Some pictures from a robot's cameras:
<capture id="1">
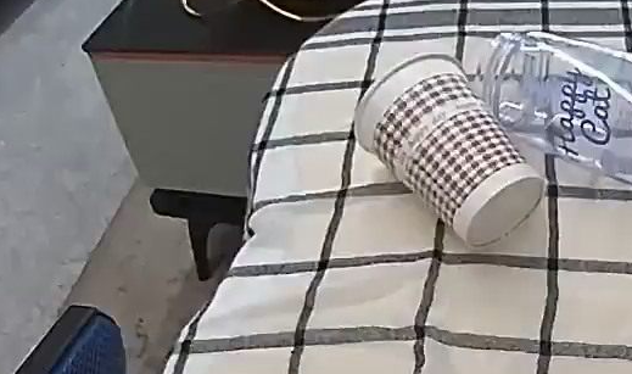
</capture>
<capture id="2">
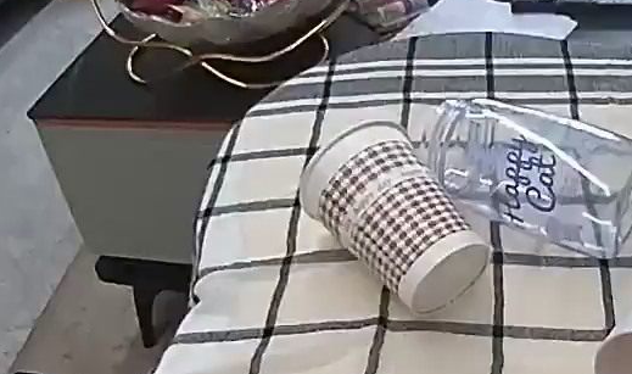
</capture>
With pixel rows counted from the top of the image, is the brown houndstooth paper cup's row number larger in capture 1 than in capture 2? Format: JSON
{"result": "no"}
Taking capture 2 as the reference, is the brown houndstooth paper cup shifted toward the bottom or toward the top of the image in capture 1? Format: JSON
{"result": "toward the top"}
